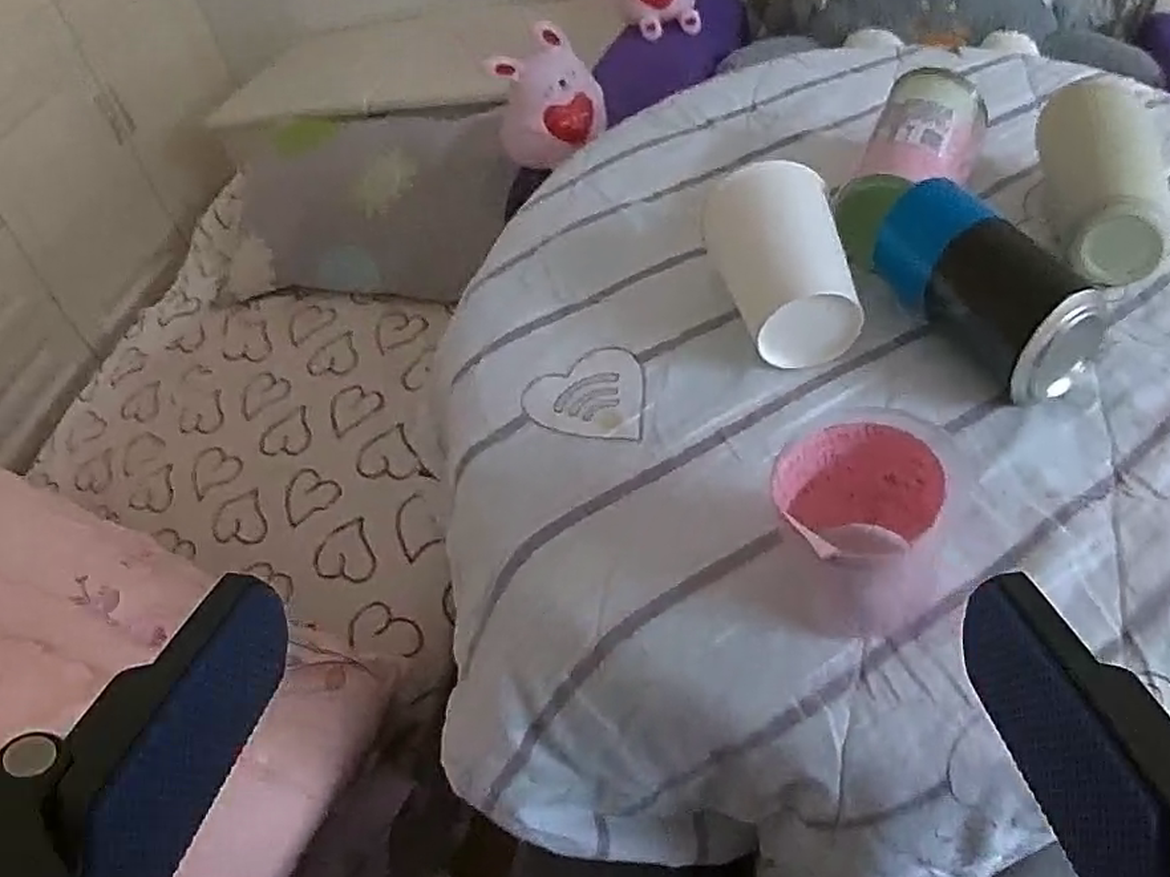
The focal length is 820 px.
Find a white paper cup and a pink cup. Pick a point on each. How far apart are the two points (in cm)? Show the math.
White paper cup: pixel (773, 241), depth ~ 38.5 cm
Pink cup: pixel (854, 492), depth ~ 29.0 cm
Gap across the image ~ 10.4 cm
Depth gap = 38.5 - 29.0 = 9.5 cm
Total distance = sqrt(gap across the image**2 + depth gap**2) = sqrt(10.4**2 + 9.5**2) = 14.1 cm
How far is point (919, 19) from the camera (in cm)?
98.2
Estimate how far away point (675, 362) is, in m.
0.42
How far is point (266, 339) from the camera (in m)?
1.25
